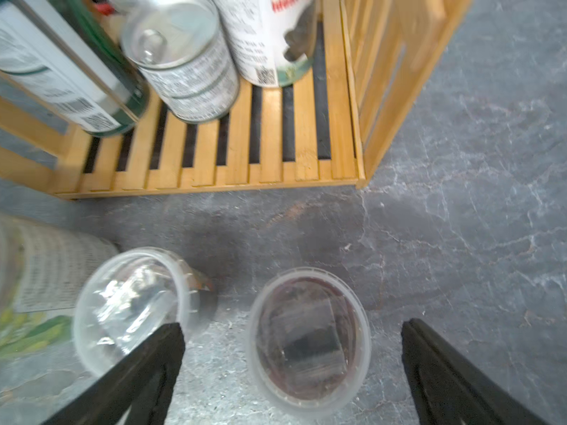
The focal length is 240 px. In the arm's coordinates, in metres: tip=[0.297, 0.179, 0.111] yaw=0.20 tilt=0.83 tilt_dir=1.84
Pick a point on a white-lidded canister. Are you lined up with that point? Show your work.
White-lidded canister: pixel (25, 264)
Going straight down, the gripper lands at: (298, 329)
Error right in the image: about -0.153 m
Error up in the image: about 0.031 m
Image right, in the arm's axes = (cos(yaw), sin(yaw)) = (cos(0.20), sin(0.20)) = (0.980, 0.199)
Image up, in the arm's axes = (-sin(yaw), cos(yaw)) = (-0.199, 0.980)
Move = error right * image right + error up * image up = -0.153 * (0.980, 0.199) + 0.031 * (-0.199, 0.980) = (-0.156, 0.000) m
New position = tip + move = (0.297, 0.179) + (-0.156, 0.000) = (0.141, 0.179) m
Length of the move = sqrt((-0.156)^2 + 0.000^2) = 0.156 m
Lined up (within 0.02 m)? 0.156 >= 0.02, so no
